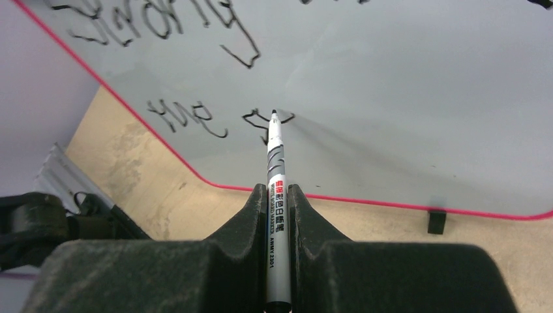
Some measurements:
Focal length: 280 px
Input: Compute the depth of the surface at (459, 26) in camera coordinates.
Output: 12.5 cm
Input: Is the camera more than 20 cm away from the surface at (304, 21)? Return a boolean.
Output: False
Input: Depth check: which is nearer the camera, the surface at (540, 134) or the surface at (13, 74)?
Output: The surface at (540, 134)
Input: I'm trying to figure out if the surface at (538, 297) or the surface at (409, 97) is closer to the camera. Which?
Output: The surface at (409, 97)
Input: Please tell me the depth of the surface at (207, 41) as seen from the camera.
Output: 17.4 cm
